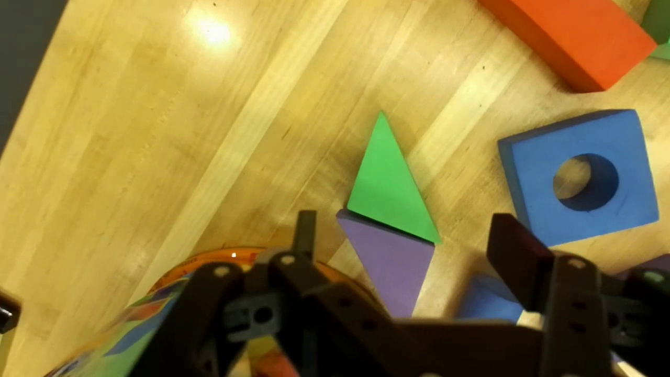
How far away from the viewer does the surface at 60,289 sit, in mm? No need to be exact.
Approx. 390mm.
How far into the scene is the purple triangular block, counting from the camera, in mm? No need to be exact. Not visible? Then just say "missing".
Approx. 291mm.
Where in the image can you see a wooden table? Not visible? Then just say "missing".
252,104
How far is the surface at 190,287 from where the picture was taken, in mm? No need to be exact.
Approx. 103mm.
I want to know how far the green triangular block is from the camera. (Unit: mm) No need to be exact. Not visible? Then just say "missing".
Approx. 283mm.
